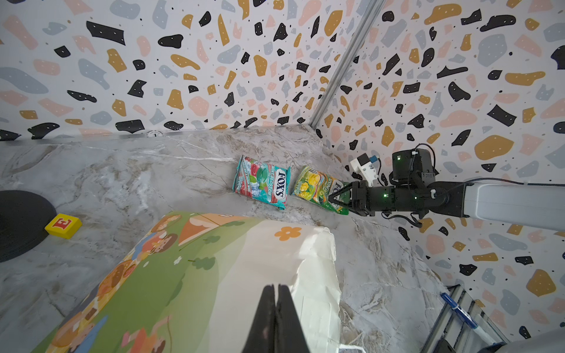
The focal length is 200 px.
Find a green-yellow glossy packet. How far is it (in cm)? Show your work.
Location: (315, 187)
Edge pixels: (318, 205), (331, 176)
Span in pixels = sqrt((331 - 318)^2 + (205 - 176)^2) = 32 px
True span: about 9.9 cm
Distance from the camera = focal length * true span / span in pixels = 200 * 9.9 / 32 = 61.9 cm
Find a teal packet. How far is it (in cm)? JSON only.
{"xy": [262, 181], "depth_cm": 51.2}
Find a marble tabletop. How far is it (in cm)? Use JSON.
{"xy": [152, 182], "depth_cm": 43.8}
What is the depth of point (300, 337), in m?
0.065
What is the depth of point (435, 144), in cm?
58.6
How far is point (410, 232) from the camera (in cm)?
68.2
